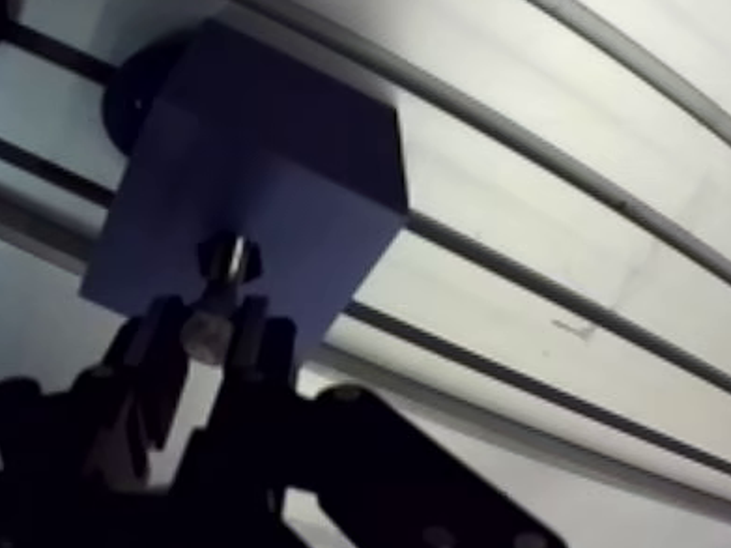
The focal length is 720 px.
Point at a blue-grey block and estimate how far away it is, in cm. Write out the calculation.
Pixel: (266, 161)
Edges: (133, 150), (371, 267)
Size in pixels = √((371 − 133)² + (267 − 150)²) = 265 px
True size ≈ 7.3 cm
Depth = focal length × true size / size in pixels = 720 × 7.3 / 265 = 19.8 cm
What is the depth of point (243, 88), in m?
0.201
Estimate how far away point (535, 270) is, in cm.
29.6
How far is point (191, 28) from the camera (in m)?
0.234
